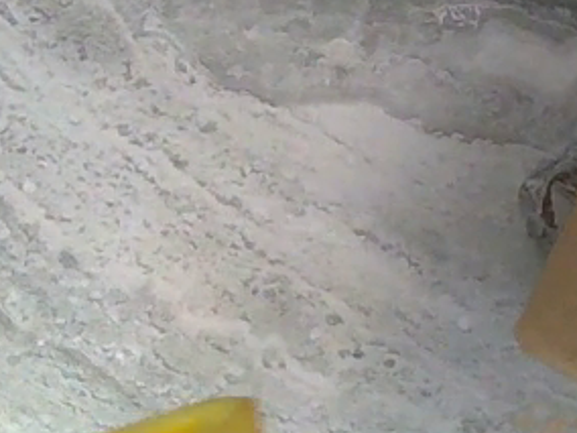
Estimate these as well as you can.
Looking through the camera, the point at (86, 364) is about 20 cm away.
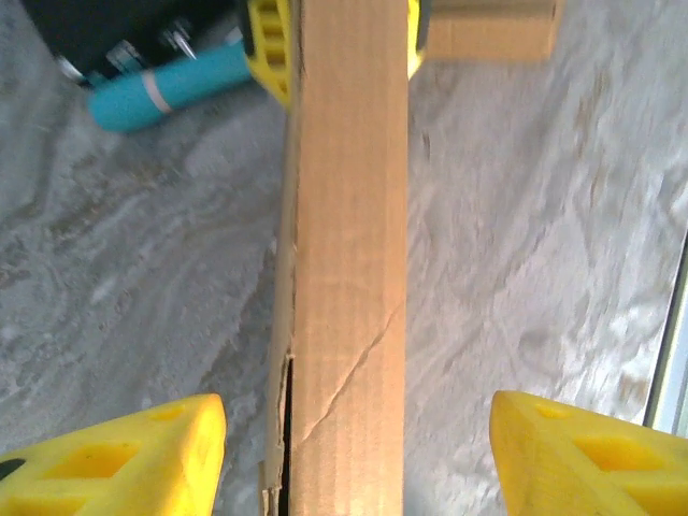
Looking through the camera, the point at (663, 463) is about 6 cm away.
